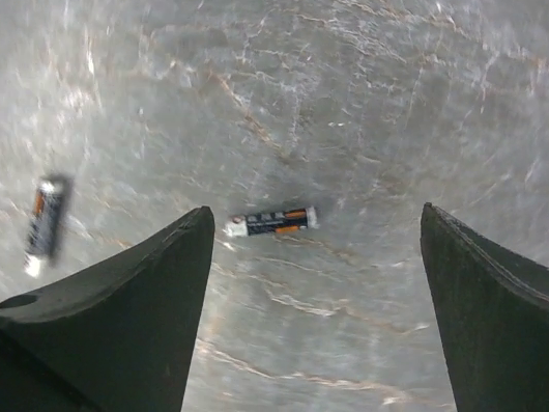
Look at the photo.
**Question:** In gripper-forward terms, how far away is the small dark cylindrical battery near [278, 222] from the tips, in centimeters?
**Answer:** approximately 3.2 centimeters

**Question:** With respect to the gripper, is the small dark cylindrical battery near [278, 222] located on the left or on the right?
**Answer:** left

